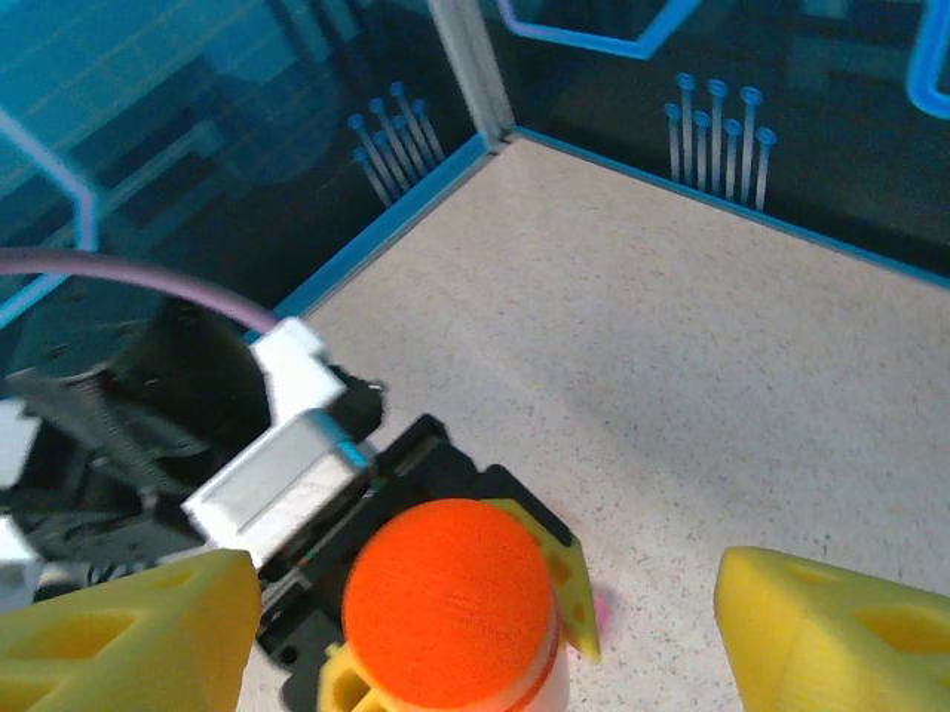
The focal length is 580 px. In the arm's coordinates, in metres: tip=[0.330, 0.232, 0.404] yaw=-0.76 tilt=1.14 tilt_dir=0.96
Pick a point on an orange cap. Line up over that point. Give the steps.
Orange cap: at (447, 597)
Spot straight below the gripper: (545, 636)
Gap right in the picture ≈ -0.022 m
Gap up in the picture ≈ 0.008 m
Picture right, in the arm's axes = (cos(yaw), sin(yaw)) = (cos(-0.76), sin(-0.76)) = (0.725, -0.689)
Picture up, in the arm's axes = (-sin(yaw), cos(yaw)) = (0.689, 0.725)
Move = gap right × picture right + gap up × picture up = -0.022 × (0.725, -0.689) + 0.008 × (0.689, 0.725) = (-0.010, 0.021) m
Target = tip + move = (0.330, 0.232) + (-0.010, 0.021) = (0.320, 0.253) m
Distance to move = √((-0.010)² + 0.021²) = 0.023 m
Lined up before the move (within 0.02 m)? 0.023 ≥ 0.02, so no
